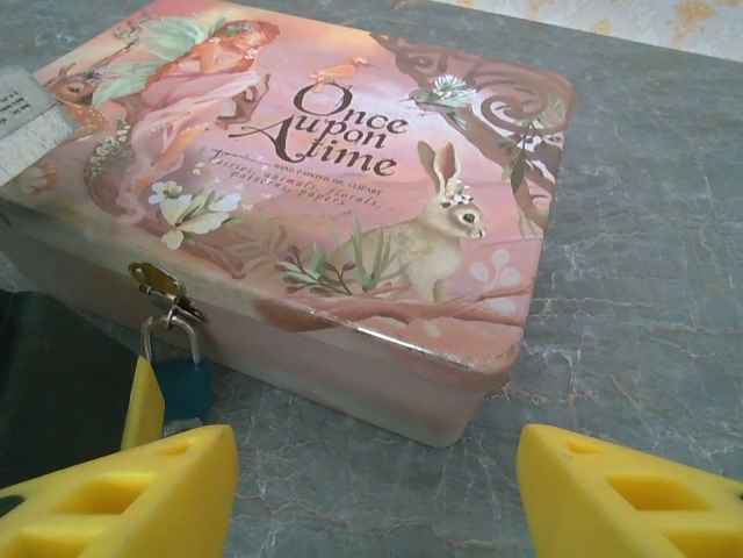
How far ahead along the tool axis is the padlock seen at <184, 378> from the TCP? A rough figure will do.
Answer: 83 mm.
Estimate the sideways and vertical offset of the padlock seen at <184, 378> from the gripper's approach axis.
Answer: Left 81 mm / down 49 mm.
